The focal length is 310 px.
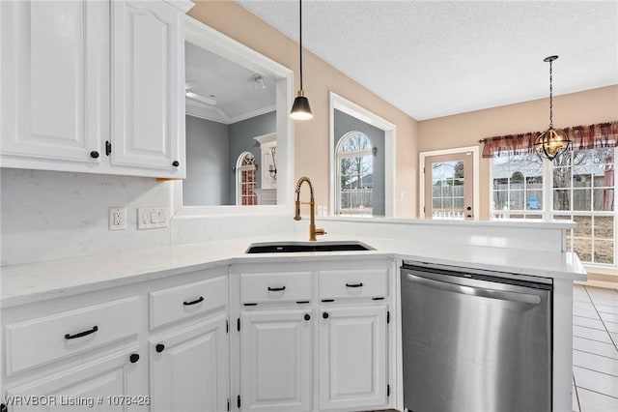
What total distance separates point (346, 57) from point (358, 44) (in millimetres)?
251

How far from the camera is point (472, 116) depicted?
527 centimetres

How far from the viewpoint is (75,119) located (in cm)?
123

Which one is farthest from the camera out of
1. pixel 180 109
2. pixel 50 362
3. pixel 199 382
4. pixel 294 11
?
pixel 294 11

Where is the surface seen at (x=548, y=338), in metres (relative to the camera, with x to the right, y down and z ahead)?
(0.92, 0.51, 1.18)

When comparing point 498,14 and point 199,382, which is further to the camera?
point 498,14

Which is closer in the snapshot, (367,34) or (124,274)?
(124,274)

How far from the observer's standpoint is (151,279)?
46.1 inches

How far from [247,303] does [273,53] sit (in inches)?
82.8

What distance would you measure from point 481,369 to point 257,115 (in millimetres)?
5082

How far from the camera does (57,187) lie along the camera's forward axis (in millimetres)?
1420

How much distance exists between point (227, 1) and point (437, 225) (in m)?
2.17

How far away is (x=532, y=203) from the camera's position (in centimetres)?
473

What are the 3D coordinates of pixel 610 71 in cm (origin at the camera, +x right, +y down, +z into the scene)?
(359, -160, 366)

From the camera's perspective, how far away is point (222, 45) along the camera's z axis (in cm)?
218

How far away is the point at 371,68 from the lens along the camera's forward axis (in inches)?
137

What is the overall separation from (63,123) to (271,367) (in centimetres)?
138

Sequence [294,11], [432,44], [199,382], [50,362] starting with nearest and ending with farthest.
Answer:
[50,362] < [199,382] < [294,11] < [432,44]

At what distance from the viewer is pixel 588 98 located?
4.28 meters

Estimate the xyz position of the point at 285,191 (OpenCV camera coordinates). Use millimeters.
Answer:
(-208, -132, 2707)

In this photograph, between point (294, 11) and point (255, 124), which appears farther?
point (255, 124)

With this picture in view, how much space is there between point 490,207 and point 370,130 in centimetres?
236

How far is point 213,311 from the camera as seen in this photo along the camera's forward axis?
4.55 ft
